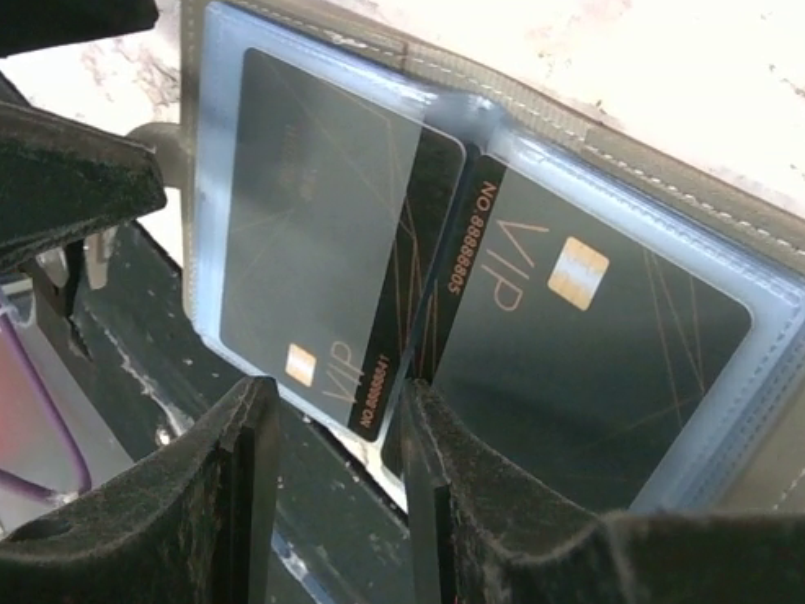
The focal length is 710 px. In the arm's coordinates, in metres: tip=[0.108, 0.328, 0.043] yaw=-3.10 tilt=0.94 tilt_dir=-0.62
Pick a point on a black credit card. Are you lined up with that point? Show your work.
Black credit card: pixel (346, 172)
Where the gripper would land, going straight down: (393, 369)
Gap right in the image ≈ -0.009 m
Gap up in the image ≈ 0.043 m
Image right, in the arm's axes = (cos(yaw), sin(yaw)) = (cos(-3.10), sin(-3.10)) = (-0.999, -0.042)
Image up, in the arm's axes = (-sin(yaw), cos(yaw)) = (0.042, -0.999)
Move = gap right · image right + gap up · image up = -0.009 · (-0.999, -0.042) + 0.043 · (0.042, -0.999) = (0.011, -0.043) m
Target = tip + move = (0.108, 0.328) + (0.011, -0.043) = (0.119, 0.285) m
Distance to move = √(0.011² + (-0.043)²) = 0.044 m
Lined up (within 0.02 m)? 0.044 ≥ 0.02, so no
